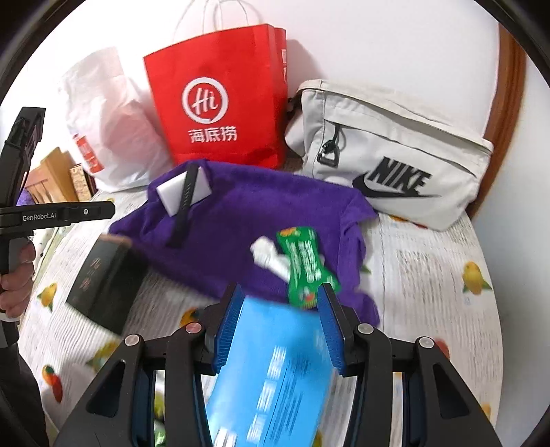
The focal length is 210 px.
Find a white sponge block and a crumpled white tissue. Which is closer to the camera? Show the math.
White sponge block: pixel (172, 189), depth ≈ 29.7 cm
Crumpled white tissue: pixel (266, 256), depth ≈ 25.0 cm
Comparison: 25.0 < 29.7
Answer: crumpled white tissue
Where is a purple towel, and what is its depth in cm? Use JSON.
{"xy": [248, 220], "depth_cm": 31.2}
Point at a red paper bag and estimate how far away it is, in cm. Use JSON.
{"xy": [220, 100], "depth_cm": 27.8}
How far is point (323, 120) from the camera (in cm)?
27.4
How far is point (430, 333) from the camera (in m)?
0.19
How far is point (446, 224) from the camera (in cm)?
28.0
